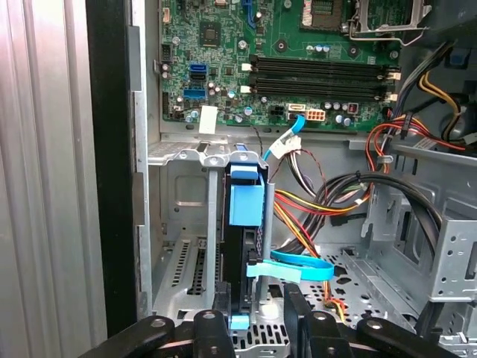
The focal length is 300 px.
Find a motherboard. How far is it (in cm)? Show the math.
Position in the image: (267, 61)
Edges: (161, 66), (396, 66)
Size in the image = 396 − 161 = 235 px
True size ≈ 23.9 cm
Distance from the camera = focal length × true size ÷ size in the image = 300 × 23.9 ÷ 235 = 30.5 cm
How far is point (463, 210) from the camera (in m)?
0.22
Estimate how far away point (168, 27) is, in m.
0.28
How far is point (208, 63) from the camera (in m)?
0.29
